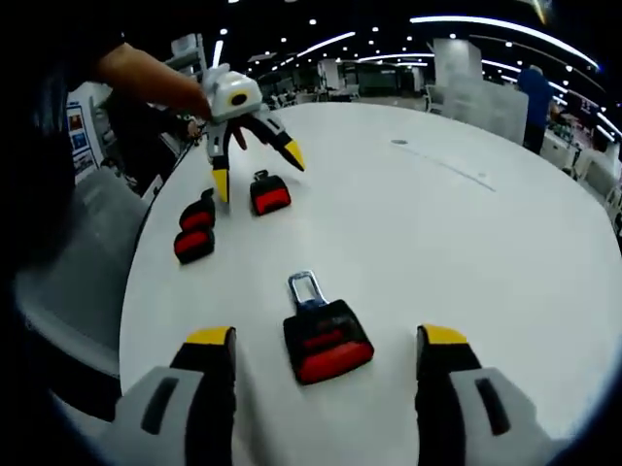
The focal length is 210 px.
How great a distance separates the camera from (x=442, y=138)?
1.458ft

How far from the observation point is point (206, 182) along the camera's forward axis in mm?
414

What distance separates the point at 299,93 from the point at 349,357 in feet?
21.866

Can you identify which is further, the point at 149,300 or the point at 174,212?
the point at 174,212

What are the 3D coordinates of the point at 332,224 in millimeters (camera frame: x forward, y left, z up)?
(228, -16, 16)

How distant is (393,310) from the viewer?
0.472ft

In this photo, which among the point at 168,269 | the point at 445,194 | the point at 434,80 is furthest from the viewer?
the point at 434,80

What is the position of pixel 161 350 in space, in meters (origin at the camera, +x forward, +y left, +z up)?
(0.131, 0.150, -0.108)

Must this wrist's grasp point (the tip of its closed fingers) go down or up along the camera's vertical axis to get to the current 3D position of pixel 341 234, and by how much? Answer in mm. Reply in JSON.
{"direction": "up", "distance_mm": 66}

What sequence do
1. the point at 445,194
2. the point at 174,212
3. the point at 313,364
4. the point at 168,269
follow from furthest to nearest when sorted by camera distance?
the point at 174,212
the point at 445,194
the point at 168,269
the point at 313,364

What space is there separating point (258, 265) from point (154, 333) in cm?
14.2

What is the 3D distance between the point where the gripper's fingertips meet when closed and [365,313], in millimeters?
39

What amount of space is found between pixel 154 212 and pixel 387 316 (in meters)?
0.508

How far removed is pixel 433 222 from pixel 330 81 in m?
6.592

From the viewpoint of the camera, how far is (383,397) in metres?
0.097

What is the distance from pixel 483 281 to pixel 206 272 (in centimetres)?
28.2

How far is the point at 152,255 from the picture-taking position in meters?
0.242

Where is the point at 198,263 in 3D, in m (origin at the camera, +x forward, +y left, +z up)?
(0.214, 0.142, -0.030)

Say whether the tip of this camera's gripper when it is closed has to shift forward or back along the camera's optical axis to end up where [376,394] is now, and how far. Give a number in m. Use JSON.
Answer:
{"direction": "back", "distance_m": 0.026}

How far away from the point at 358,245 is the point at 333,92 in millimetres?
6322

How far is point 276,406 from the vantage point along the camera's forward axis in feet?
0.330

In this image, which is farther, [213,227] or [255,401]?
[213,227]

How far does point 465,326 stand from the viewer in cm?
11.8

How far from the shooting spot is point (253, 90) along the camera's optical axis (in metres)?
0.211

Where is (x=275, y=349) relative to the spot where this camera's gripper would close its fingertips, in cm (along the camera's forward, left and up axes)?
(0.8, 3.5, -2.0)

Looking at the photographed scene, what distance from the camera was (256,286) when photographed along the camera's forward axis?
0.588 feet
